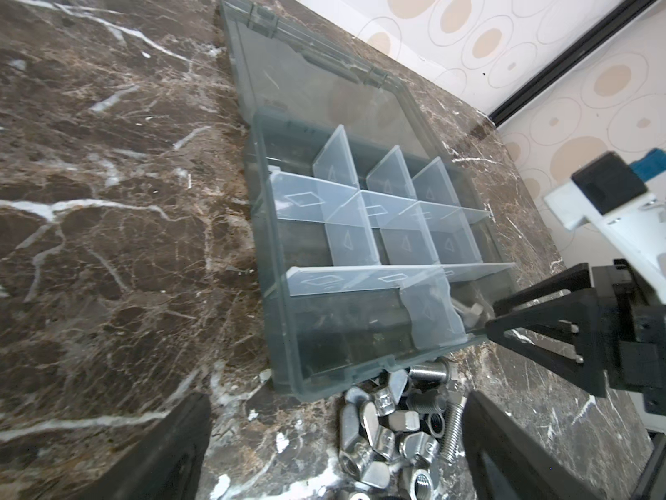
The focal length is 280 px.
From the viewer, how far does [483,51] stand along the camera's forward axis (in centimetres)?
60.9

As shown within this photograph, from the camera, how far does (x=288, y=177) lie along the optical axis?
0.193m

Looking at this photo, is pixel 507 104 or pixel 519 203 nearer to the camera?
pixel 519 203

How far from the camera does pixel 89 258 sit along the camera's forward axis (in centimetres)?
16.4

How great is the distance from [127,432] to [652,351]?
0.293 m

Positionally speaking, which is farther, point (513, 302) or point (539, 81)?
point (539, 81)

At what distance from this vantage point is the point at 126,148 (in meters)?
0.200

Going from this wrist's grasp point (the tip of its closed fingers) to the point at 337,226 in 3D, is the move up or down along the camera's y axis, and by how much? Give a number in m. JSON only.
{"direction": "up", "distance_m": 0.071}

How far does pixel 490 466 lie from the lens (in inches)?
3.13

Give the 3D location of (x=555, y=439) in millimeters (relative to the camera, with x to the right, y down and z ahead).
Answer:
(267, 213, 334)

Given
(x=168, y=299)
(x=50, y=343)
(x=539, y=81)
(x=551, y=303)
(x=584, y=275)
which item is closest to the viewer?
(x=50, y=343)

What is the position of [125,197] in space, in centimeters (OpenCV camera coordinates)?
(-13.8, -3.3, 18.7)

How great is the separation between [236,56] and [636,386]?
0.392 meters

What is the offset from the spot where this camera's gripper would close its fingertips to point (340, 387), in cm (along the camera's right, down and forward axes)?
(0.5, 2.5, 7.1)

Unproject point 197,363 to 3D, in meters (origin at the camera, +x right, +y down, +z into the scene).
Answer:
(-0.083, 0.065, 0.172)

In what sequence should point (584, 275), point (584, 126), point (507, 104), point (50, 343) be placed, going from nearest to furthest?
point (50, 343)
point (584, 275)
point (584, 126)
point (507, 104)

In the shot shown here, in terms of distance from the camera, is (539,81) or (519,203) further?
(539,81)

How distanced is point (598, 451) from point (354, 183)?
483 millimetres

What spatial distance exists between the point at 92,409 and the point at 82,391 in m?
0.010

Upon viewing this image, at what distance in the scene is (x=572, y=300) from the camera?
0.629 feet

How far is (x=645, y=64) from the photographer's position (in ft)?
1.838

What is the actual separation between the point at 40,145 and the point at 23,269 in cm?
7.7

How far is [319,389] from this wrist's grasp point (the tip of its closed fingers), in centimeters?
6.7

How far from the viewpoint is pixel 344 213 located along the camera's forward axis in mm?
240

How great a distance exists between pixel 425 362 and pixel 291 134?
22.5 centimetres

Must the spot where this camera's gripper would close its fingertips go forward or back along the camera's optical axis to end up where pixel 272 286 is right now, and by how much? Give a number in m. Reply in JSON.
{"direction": "forward", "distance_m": 0.085}

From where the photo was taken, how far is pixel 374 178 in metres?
0.316
